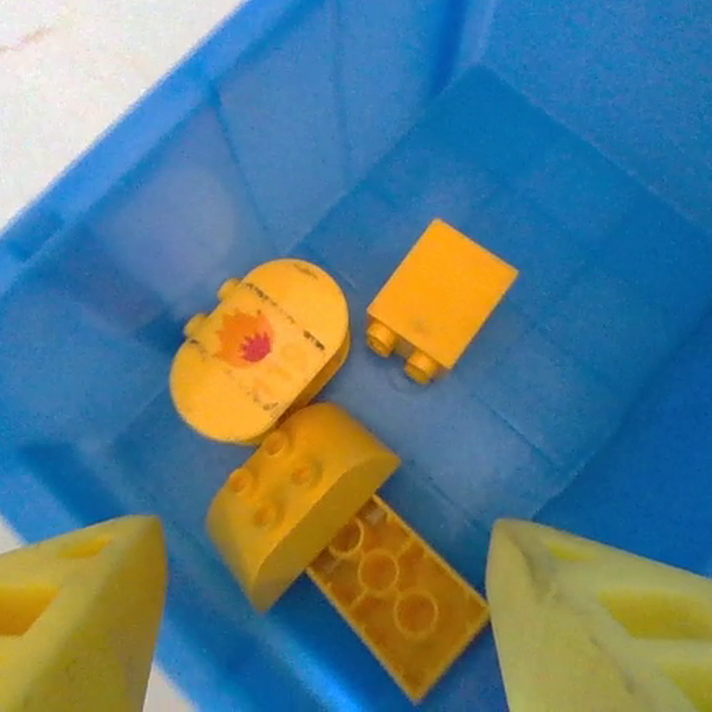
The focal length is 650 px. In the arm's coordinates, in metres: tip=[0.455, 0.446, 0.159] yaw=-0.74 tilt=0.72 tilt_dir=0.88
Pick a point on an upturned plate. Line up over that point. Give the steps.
Upturned plate: at (397, 597)
Spot straight below the gripper: (341, 517)
Error right in the picture ≈ 0.016 m
Error up in the picture ≈ -0.022 m
Picture right, in the arm's axes = (cos(yaw), sin(yaw)) = (cos(-0.74), sin(-0.74)) = (0.738, -0.674)
Picture up, in the arm's axes = (-sin(yaw), cos(yaw)) = (0.674, 0.738)
Move = error right × picture right + error up × picture up = 0.016 × (0.738, -0.674) + (-0.022) × (0.674, 0.738) = (-0.003, -0.027) m
Goal = tip + move = (0.455, 0.446) + (-0.003, -0.027) = (0.452, 0.419) m
Distance to move = √((-0.003)² + (-0.027)²) = 0.027 m
Lined up already (within 0.02 m)? 0.027 ≥ 0.02, so no
